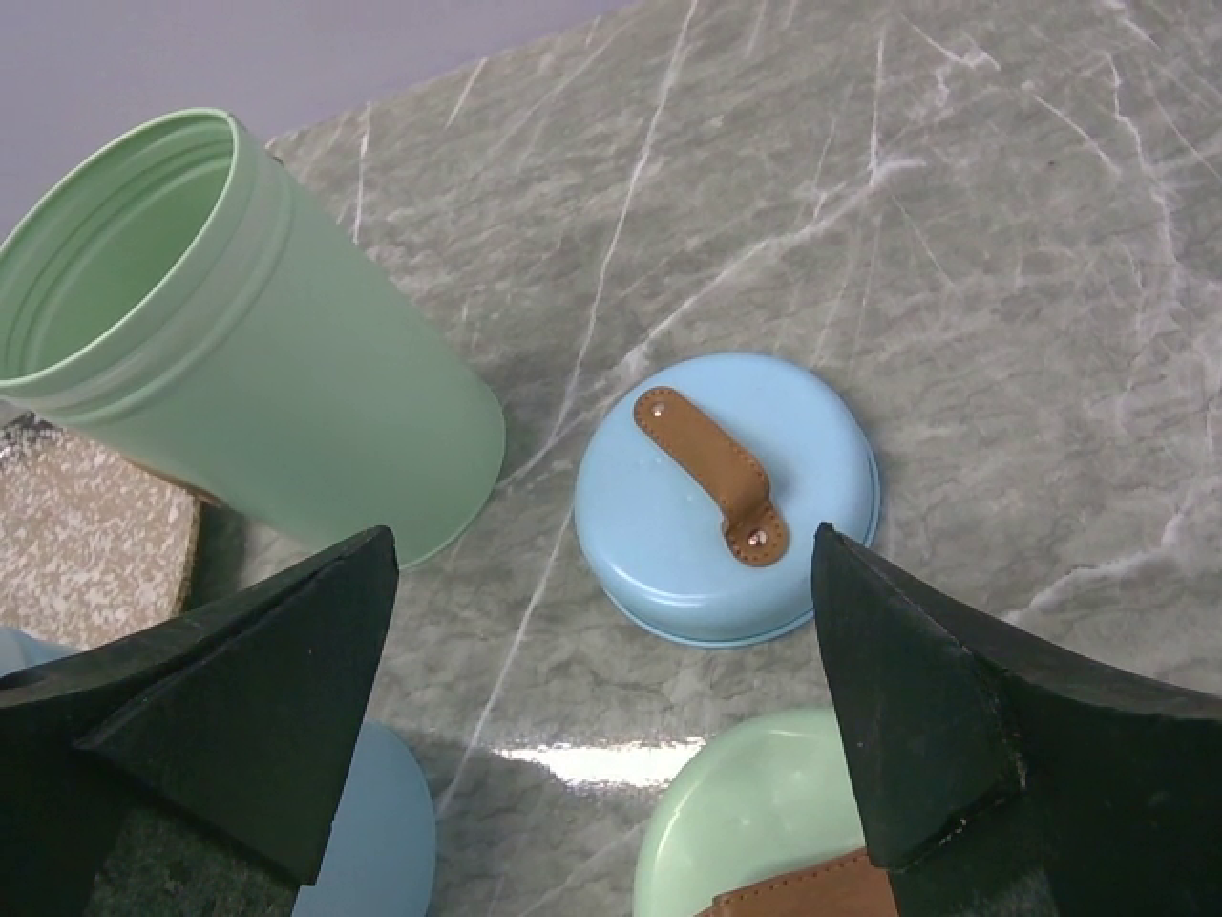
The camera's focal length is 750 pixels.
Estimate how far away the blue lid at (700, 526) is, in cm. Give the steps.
True size ≈ 10.7 cm
Edge pixels: (628, 617), (818, 378)
Size in the image = √((818 − 628)² + (617 − 378)²) = 305 px
Distance = focal length × true size / size in the image = 750 × 10.7 / 305 = 26.3 cm
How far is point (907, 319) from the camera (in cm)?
28.8
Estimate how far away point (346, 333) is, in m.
0.245
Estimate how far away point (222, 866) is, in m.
0.087
